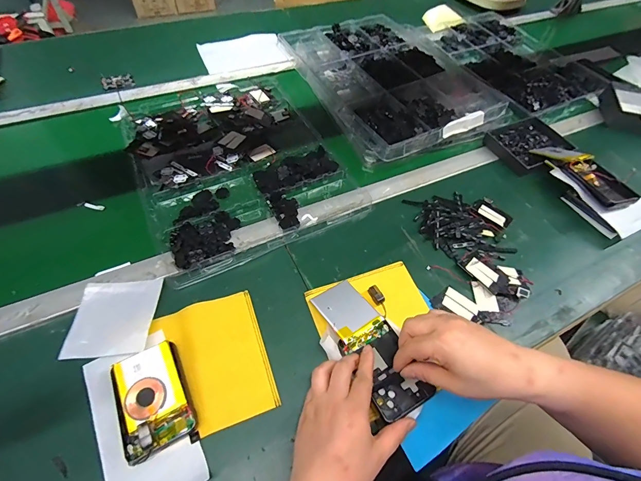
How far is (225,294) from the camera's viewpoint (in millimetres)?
437

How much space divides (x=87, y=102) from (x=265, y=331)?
24.49 inches

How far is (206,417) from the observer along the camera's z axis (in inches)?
13.89

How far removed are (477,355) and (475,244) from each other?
9.23 inches

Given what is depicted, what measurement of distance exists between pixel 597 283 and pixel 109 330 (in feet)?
2.240

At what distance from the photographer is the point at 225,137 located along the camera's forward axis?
1.954ft

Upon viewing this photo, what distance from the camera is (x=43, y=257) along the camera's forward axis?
461 mm

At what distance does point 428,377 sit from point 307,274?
204mm

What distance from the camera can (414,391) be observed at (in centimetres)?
36.8

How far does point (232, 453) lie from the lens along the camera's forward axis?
0.337 meters

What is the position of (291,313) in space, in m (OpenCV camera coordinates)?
(-0.039, 0.097, 0.425)

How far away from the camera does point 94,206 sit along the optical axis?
1.678 ft

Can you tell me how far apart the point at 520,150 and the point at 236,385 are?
64.5 centimetres

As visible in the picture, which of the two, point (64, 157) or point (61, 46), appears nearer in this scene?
point (64, 157)

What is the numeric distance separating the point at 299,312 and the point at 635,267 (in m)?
0.530

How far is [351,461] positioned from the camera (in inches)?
11.43

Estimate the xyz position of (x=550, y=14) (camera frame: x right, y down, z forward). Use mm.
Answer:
(763, -747, 1063)

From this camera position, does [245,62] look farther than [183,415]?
Yes

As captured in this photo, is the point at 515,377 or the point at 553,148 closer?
the point at 515,377

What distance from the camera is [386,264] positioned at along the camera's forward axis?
48.1cm

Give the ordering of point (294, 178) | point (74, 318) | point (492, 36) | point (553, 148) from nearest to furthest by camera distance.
point (74, 318) < point (294, 178) < point (553, 148) < point (492, 36)

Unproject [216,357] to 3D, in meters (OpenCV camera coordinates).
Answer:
(-0.126, 0.142, 0.390)

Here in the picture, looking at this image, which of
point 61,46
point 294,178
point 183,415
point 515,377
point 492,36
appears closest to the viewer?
point 515,377
